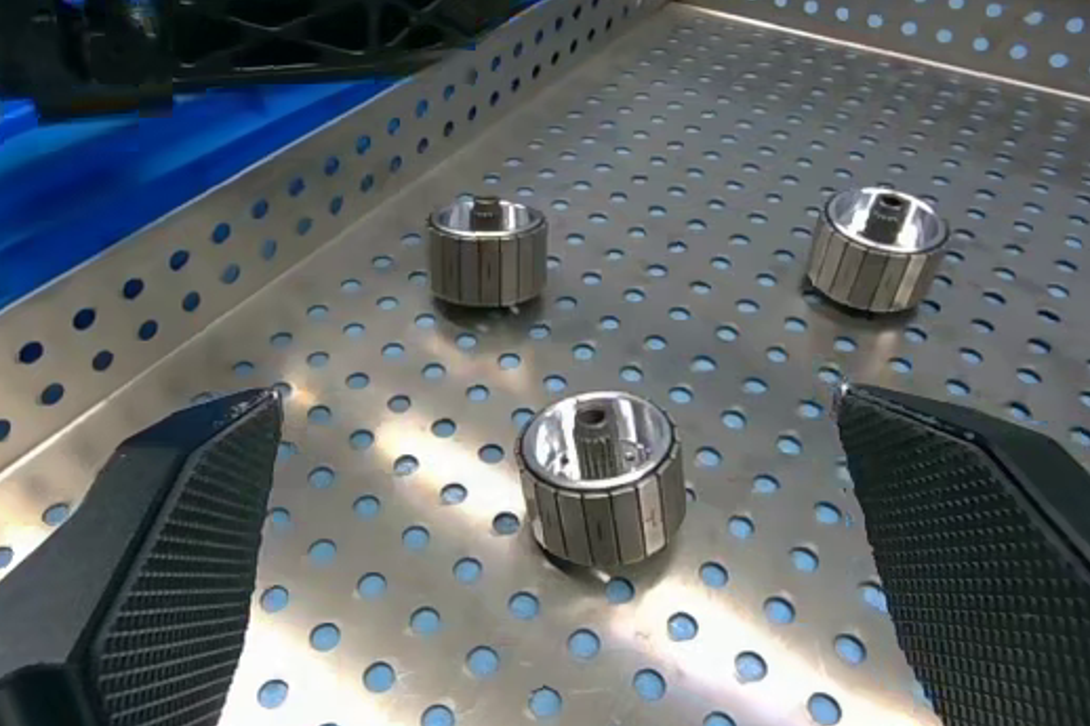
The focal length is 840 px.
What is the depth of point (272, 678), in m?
0.17
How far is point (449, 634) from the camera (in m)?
0.18
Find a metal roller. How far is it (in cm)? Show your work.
Location: (598, 455)
Endpoints: (524, 494), (679, 465)
Size in pixels = sqrt((679 - 524)^2 + (494 - 465)^2) = 158 px
Actual size: about 3.4 cm
Depth = focal length * actual size / size in pixels = 840 * 3.4 / 158 = 18.1 cm
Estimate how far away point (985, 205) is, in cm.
29.3
